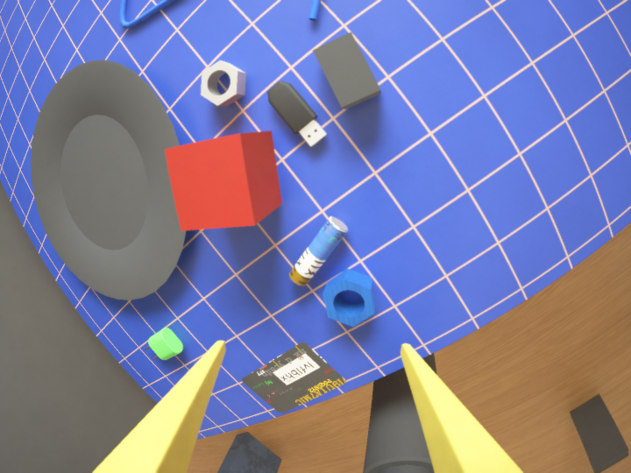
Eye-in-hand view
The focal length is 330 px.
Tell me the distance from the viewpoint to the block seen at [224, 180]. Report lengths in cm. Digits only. 16.6
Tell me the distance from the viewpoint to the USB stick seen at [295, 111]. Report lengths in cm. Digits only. 18.7
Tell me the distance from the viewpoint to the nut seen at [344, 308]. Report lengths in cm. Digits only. 22.4
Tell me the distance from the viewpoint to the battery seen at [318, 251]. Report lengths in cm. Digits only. 20.7
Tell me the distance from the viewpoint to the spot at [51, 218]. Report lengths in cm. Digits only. 26.0
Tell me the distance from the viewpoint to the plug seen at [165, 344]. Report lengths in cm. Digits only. 26.8
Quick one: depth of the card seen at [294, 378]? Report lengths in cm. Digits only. 26.6
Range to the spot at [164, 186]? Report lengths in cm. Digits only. 21.8
